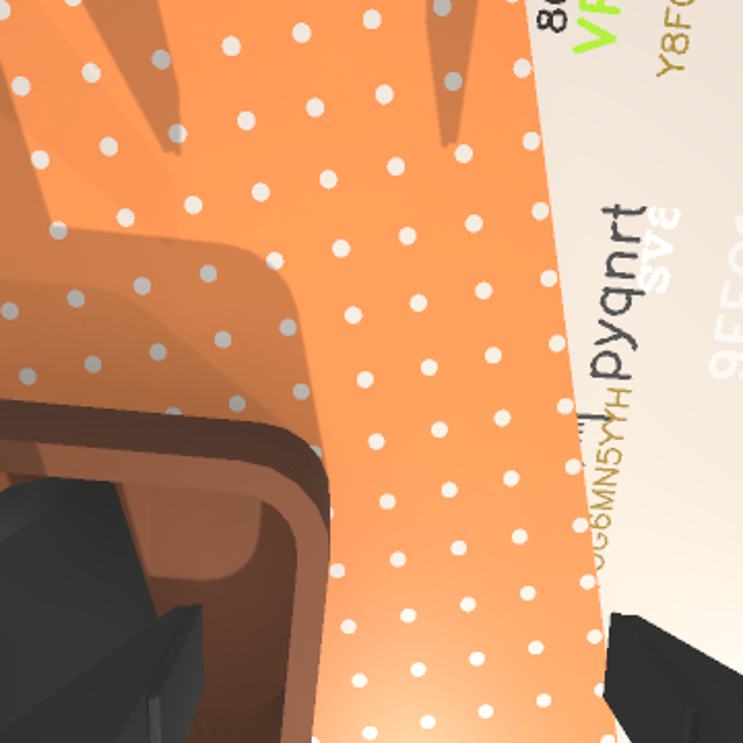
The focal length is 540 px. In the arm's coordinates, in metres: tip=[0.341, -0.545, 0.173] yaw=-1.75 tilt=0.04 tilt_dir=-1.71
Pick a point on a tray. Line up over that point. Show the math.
Tray: at (164, 525)
Going straight down, the gripper lands at: (371, 490)
Error right in the picture: about -0.061 m
Error up in the picture: about -0.010 m
Picture right, in the arm's axes = (cos(yaw), sin(yaw)) = (cos(-1.75), sin(-1.75)) = (-0.178, -0.984)
Picture up, in the arm's axes = (-sin(yaw), cos(yaw)) = (0.984, -0.178)
Move = error right * picture right + error up * picture up = -0.061 * (-0.178, -0.984) + (-0.010) * (0.984, -0.178) = (0.001, 0.062) m
New position = tip + move = (0.341, -0.545) + (0.001, 0.062) = (0.342, -0.483) m
Distance to move = sqrt(0.001^2 + 0.062^2) = 0.062 m
Lined up to begin with (within 0.02 m)? 0.062 >= 0.02, so no
